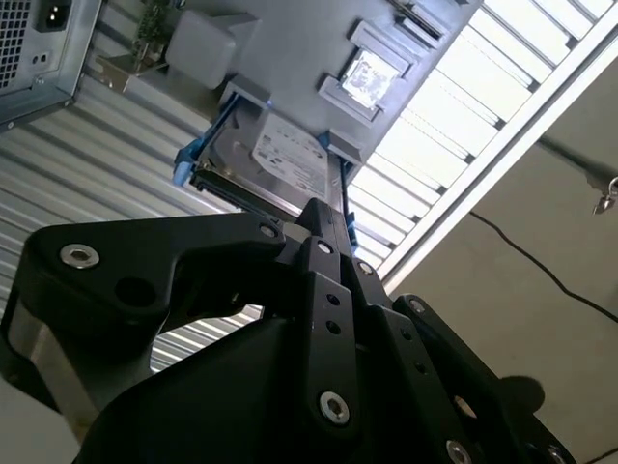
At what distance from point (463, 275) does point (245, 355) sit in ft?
4.974

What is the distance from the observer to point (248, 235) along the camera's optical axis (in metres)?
0.103

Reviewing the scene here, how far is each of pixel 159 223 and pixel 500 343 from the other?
1.835m

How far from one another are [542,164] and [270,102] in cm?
118.3

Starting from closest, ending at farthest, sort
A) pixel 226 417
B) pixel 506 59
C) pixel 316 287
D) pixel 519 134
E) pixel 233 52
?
pixel 226 417 → pixel 316 287 → pixel 233 52 → pixel 506 59 → pixel 519 134

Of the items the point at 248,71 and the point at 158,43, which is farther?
the point at 248,71

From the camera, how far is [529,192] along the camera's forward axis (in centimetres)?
126.9

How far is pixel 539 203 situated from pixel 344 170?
122.5cm

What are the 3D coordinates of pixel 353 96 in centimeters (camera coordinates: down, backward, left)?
(-11.3, -31.9, -3.8)

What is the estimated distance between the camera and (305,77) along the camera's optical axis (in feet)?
1.053

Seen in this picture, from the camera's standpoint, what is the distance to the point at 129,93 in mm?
338

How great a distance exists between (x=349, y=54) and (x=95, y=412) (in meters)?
0.313

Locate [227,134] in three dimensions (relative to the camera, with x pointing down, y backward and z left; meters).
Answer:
(-0.063, -0.247, 0.052)

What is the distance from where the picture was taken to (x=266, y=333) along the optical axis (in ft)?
0.270

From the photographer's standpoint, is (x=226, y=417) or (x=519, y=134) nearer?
(x=226, y=417)

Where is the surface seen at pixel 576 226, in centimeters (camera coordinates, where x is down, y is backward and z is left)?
(-1.7, -133.6, -95.0)

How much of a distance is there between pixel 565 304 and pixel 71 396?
72.12 inches

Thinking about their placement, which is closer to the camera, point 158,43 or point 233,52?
point 233,52

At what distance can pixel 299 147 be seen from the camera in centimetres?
30.1

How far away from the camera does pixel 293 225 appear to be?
0.445ft

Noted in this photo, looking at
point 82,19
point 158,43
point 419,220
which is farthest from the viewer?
point 419,220

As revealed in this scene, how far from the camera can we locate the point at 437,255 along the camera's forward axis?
1.403m

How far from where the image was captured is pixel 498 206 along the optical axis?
51.06 inches
